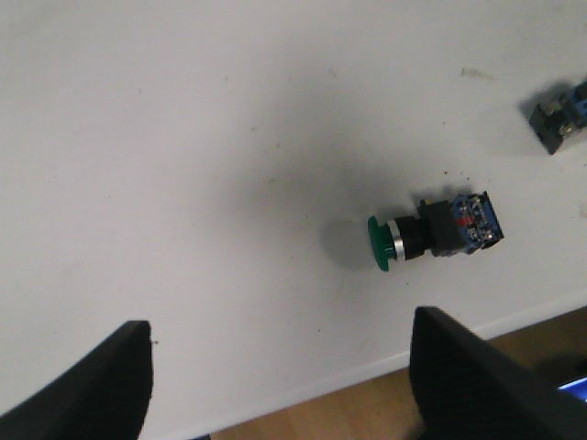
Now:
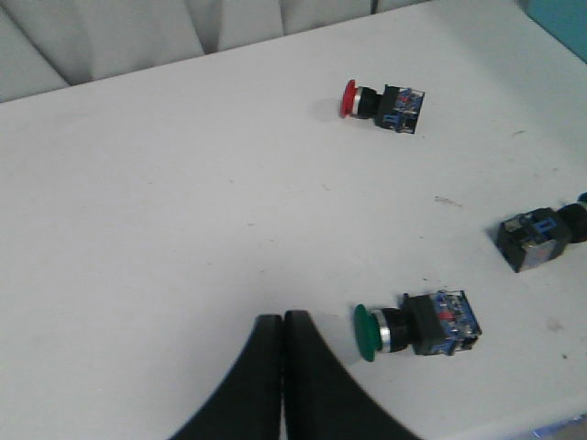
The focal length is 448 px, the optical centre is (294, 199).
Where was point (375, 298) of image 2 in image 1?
[391, 199]
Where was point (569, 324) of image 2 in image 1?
out of view
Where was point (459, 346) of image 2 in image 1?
[479, 249]
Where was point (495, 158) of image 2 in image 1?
[539, 4]
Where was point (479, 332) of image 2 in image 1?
[500, 235]
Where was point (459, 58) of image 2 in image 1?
out of view
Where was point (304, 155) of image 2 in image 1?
[304, 30]
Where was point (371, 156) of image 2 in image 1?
[383, 21]
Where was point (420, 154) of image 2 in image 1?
[444, 11]
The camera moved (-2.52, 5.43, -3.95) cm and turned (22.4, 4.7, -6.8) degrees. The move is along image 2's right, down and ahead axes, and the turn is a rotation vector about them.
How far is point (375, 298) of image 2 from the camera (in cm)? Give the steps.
Match in image 1: (391, 199)
Lens distortion: small
With the camera's turn undone = (391, 199) rotated by (-22.4, -4.7, 6.8) degrees = (348, 393)
Disparity in y = 393 - 298 = 95 px
Pixels from centre = 393 - 199 = 194 px
Depth = (focal length · move down - pixels from centre · move ahead) / disparity = (448 · 5.43 - 194 · (-3.95)) / 95 = (2432.64 - (-766.3)) / 95 = 3198.94 / 95 = 33.7 cm
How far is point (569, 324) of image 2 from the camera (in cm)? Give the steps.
Match in image 1: out of view, so can't triangulate
Depth ≈ 31.3 cm
